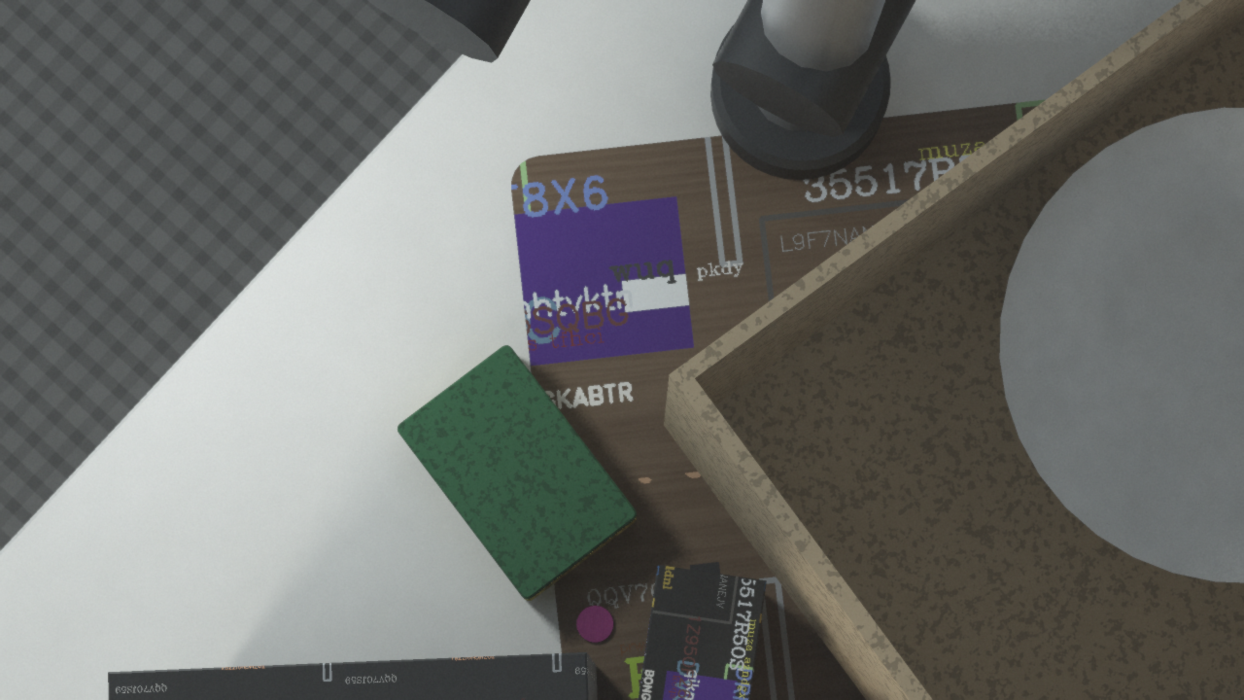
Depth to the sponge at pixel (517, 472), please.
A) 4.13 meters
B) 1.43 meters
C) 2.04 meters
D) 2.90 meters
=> B) 1.43 meters
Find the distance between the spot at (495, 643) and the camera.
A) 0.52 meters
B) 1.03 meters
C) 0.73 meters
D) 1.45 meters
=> D) 1.45 meters
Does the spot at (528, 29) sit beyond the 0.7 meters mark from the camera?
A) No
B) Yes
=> B) Yes
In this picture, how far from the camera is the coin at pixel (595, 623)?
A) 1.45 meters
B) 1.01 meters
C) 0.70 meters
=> A) 1.45 meters
